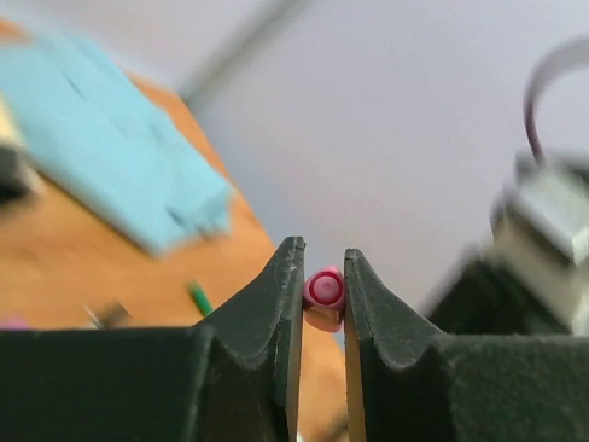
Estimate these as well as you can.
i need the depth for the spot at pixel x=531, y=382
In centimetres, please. 3.2cm
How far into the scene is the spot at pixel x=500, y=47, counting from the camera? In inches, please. 26.2in
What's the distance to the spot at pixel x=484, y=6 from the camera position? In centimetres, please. 67.6cm
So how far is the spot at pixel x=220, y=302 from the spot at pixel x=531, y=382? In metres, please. 0.521m
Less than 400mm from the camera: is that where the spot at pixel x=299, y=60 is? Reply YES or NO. NO
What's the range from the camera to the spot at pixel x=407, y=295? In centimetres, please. 71.4cm
